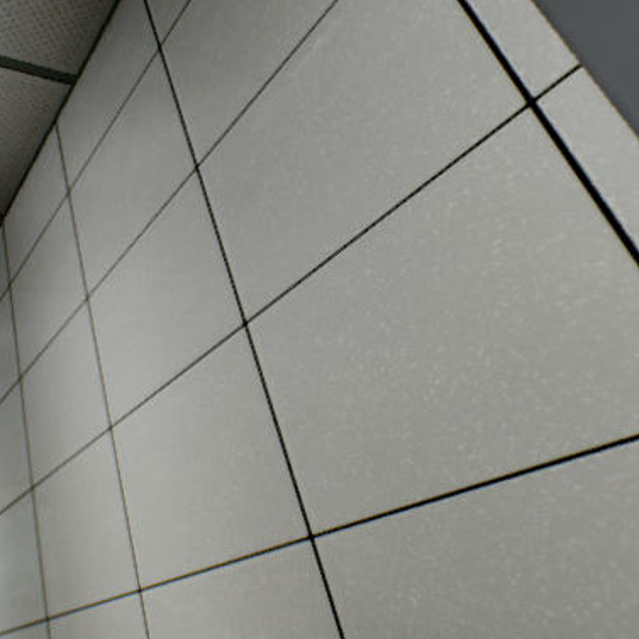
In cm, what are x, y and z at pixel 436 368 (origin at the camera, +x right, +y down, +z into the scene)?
(20, 8, 99)

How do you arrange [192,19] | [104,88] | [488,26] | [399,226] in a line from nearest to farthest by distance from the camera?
[488,26], [399,226], [192,19], [104,88]

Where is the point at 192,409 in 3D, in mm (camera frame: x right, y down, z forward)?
(-352, 235, 1526)

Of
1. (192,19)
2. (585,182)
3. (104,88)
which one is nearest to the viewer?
(585,182)

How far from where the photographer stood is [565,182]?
81cm

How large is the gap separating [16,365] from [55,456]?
616mm

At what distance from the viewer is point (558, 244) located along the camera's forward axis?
0.83 metres

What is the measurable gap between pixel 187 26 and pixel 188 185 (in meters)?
0.49

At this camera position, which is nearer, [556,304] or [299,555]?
[556,304]

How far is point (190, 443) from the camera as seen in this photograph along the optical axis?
60.4 inches

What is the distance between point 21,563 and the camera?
8.15ft

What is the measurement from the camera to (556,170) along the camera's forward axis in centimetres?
82

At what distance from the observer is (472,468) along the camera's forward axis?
3.13ft

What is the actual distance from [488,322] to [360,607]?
0.62 metres

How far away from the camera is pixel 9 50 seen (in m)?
1.81

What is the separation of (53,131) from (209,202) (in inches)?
51.4

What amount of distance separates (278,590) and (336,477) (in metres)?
0.33

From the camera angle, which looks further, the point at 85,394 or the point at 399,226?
the point at 85,394

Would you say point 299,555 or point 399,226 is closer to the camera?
point 399,226

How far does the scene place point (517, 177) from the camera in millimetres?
859

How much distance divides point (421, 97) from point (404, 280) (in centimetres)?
34

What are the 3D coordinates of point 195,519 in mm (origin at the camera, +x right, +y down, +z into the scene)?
(-333, 516, 1525)

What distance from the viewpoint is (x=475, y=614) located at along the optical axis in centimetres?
97
